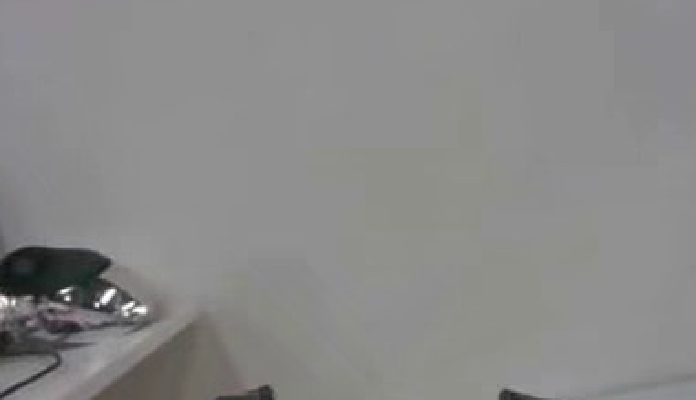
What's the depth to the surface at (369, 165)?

683 millimeters.

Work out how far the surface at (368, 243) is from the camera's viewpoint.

691 millimeters.

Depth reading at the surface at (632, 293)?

657 millimeters.

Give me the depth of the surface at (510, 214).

667 millimeters.

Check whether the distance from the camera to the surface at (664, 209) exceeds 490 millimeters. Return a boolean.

True

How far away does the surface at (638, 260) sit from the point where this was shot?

653 millimeters.

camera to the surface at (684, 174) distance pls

640 millimeters.

